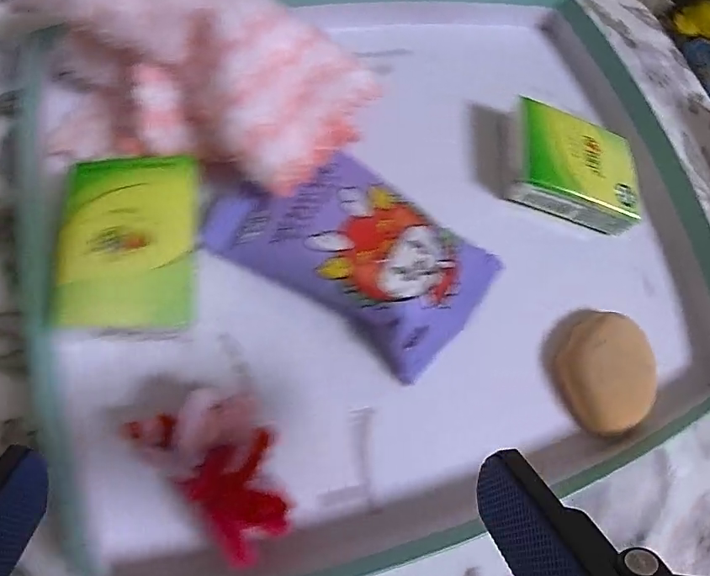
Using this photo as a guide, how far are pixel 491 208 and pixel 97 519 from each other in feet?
0.655

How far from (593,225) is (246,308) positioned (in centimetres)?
16.2

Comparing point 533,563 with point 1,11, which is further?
point 1,11

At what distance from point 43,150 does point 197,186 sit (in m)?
0.071

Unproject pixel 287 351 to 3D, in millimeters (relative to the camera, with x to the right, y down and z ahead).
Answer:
(-24, 23, 182)

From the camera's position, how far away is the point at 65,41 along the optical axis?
167 millimetres

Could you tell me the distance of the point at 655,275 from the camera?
0.766 ft

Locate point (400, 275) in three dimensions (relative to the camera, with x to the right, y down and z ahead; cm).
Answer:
(1.6, -0.4, 17.7)

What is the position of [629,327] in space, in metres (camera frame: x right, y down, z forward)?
(0.120, 0.016, 0.201)

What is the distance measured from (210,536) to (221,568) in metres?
0.012

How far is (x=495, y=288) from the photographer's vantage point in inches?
8.22

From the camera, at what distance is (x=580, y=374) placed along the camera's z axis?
0.623 feet

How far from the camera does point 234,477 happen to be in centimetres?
14.6

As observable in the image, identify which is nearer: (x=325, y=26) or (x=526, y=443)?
(x=526, y=443)

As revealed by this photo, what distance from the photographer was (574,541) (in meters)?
0.076

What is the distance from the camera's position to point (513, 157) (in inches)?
8.58

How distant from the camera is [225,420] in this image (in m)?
0.146

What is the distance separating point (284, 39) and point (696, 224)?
218mm

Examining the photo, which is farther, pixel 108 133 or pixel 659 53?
pixel 659 53

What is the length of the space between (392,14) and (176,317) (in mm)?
191

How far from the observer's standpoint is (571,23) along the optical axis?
26.3 cm

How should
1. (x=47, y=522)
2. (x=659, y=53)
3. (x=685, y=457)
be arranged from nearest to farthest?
(x=47, y=522), (x=685, y=457), (x=659, y=53)

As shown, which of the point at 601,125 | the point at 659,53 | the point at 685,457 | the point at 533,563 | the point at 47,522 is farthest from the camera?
the point at 659,53
